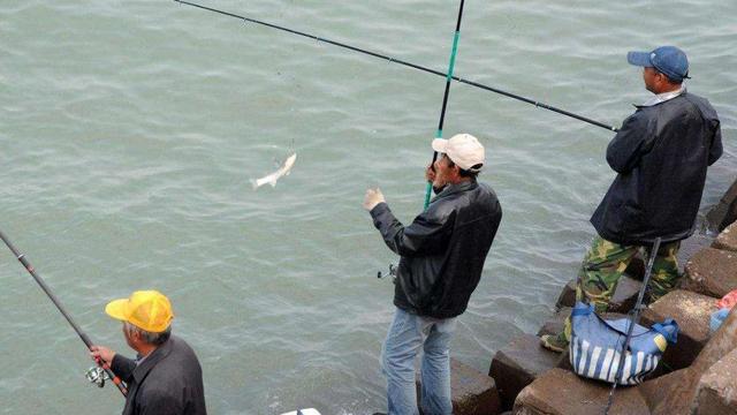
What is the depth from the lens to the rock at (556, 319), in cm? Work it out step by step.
Edges: (571, 306), (545, 334)
True size parallel to the image plane ~ 28.9 cm
Size in the image = sqrt((571 - 545)**2 + (334 - 306)**2) = 38 px
Focal length ~ 970 px
Depth = focal length * true size / size in the image = 970 * 28.9 / 38 = 737.7 cm
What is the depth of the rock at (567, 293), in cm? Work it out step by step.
Edges: (574, 279), (558, 310)
True size parallel to the image plane ~ 28.4 cm
Size in the image = sqrt((574 - 558)**2 + (310 - 279)**2) = 35 px
Depth = focal length * true size / size in the image = 970 * 28.4 / 35 = 787.1 cm
